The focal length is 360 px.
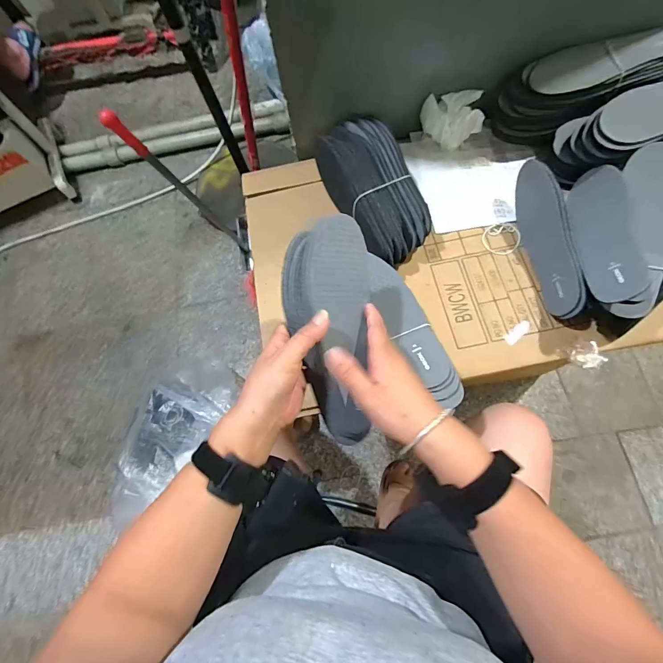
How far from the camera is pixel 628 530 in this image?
3.029ft

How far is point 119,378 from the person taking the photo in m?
1.139

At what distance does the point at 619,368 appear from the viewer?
1074 mm

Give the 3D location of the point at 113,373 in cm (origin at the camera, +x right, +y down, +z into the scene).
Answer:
(-70.3, 13.4, 114.6)

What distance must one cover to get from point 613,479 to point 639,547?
0.164 m

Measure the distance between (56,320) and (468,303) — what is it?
1.373 metres

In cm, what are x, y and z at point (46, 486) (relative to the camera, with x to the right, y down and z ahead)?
(-86.3, 47.0, 107.6)

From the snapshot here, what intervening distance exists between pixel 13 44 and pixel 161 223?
2.880ft

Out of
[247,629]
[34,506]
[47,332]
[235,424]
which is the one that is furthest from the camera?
[47,332]

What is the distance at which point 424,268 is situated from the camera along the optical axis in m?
0.542

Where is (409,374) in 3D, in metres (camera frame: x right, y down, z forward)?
(0.071, 0.039, 0.321)

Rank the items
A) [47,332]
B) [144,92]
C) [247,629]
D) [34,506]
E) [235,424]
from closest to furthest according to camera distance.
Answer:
[247,629] → [235,424] → [34,506] → [47,332] → [144,92]

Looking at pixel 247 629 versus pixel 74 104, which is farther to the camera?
pixel 74 104

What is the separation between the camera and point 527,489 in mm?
282

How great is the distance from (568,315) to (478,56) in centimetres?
41.1

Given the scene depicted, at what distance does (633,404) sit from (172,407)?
1.322m

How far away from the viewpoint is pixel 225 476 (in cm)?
29.8

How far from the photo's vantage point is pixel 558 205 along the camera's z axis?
0.475 metres

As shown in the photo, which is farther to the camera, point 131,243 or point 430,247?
point 131,243

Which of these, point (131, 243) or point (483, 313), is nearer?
point (483, 313)

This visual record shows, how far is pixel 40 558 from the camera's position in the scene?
1.009 metres

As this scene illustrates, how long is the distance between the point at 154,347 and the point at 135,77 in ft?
4.399

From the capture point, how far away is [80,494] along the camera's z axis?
3.413 ft
